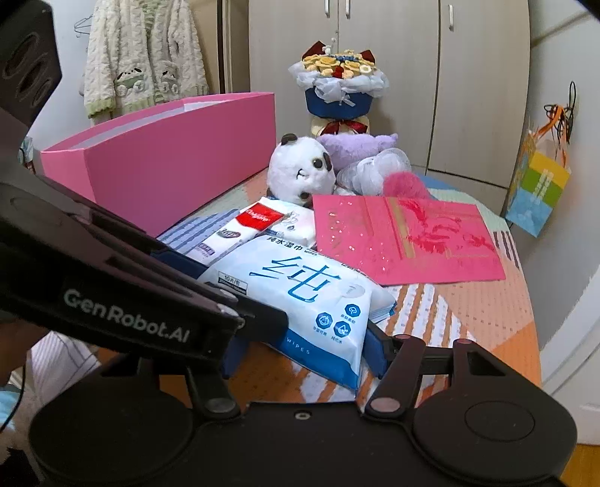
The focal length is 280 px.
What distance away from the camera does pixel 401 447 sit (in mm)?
43

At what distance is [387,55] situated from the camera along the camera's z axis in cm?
73.4

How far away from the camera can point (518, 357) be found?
0.481ft

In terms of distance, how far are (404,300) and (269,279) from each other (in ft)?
0.34

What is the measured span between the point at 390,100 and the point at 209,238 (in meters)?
0.92

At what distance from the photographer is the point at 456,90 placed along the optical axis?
72.0 centimetres

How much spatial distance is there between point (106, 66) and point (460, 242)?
1188 mm

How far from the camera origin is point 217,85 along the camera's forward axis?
1.09m

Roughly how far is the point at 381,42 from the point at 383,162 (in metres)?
0.79

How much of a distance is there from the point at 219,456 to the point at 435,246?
0.754 ft

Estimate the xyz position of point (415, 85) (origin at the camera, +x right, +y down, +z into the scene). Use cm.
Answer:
(39.3, -61.2, 76.7)

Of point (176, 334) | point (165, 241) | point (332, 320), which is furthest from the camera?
point (165, 241)

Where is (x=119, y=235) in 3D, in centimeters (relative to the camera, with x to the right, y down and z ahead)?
(-9.7, -1.4, 12.6)

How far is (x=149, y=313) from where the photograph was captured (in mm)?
63

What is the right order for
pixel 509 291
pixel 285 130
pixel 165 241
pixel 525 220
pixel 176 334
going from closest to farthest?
pixel 176 334 → pixel 509 291 → pixel 165 241 → pixel 525 220 → pixel 285 130

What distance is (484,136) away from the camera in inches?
30.48

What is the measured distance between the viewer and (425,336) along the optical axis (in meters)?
0.17

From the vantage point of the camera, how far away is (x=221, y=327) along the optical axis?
0.266 feet

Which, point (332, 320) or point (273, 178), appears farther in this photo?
point (273, 178)

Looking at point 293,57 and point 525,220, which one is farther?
point 293,57

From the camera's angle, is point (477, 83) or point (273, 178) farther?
point (477, 83)

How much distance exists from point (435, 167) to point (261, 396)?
1.03 m

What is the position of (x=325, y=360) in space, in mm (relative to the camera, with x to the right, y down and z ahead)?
(11, 45, 124)
